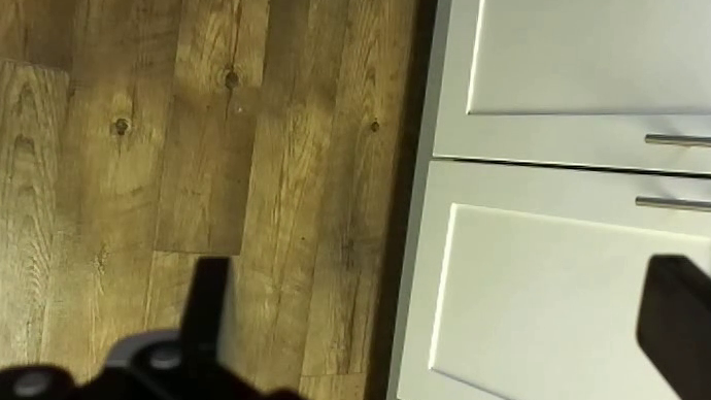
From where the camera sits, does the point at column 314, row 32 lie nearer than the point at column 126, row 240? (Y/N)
N

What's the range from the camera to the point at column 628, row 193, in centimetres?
102.3

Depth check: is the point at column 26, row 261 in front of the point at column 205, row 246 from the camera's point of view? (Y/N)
Y

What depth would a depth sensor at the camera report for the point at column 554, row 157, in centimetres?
112.7

